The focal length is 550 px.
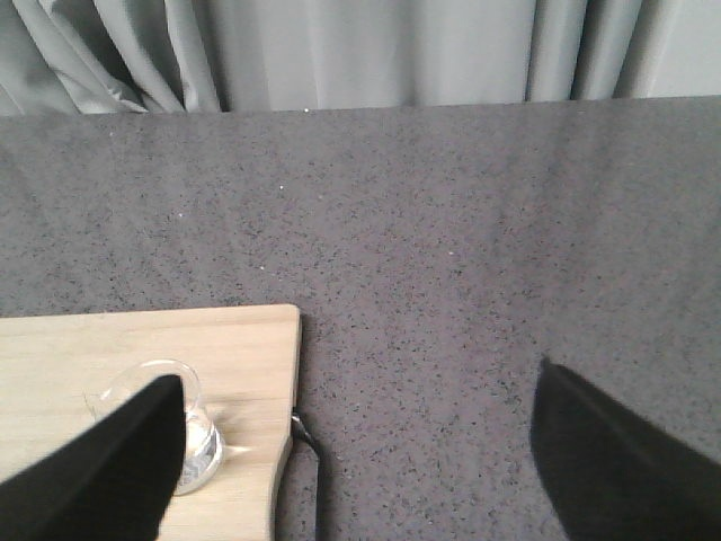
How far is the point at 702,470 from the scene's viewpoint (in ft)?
0.247

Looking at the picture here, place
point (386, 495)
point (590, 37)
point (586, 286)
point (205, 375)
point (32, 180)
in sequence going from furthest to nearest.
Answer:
point (590, 37) → point (32, 180) → point (586, 286) → point (205, 375) → point (386, 495)

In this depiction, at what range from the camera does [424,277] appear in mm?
431

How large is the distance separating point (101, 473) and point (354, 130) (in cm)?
54.8

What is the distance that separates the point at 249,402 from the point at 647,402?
0.245 meters

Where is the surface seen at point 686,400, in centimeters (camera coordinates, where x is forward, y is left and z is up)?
(34.4, -19.9, -8.8)

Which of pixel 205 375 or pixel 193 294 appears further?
pixel 193 294

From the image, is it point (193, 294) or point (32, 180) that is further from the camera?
point (32, 180)

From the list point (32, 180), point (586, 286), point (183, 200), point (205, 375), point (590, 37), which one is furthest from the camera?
point (590, 37)

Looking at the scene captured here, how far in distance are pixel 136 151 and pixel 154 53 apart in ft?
0.351

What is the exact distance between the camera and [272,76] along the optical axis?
63.4 centimetres

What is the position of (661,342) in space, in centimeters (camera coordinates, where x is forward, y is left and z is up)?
(37.7, -20.2, -5.7)

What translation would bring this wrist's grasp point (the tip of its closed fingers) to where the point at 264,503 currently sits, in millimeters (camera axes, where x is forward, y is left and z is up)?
(174, 53, -97)

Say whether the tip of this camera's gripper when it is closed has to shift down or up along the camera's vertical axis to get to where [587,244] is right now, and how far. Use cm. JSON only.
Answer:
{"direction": "up", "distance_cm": 4.3}

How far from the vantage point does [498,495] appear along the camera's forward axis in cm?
30.8

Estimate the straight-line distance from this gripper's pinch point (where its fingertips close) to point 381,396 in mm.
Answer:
246

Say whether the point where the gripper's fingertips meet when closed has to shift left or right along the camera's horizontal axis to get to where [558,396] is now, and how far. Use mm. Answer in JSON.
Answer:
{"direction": "right", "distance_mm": 35}

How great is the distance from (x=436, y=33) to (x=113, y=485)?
0.591 metres

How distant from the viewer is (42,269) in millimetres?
458

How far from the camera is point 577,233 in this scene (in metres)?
0.460

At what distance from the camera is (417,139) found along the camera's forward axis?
0.580m

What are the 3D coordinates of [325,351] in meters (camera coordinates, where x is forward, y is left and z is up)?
(0.384, 0.028, -0.065)

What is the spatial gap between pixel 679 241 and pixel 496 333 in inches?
7.21

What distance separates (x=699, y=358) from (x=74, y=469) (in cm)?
39.0

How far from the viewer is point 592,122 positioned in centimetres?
58.5

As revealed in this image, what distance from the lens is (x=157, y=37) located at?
0.585m
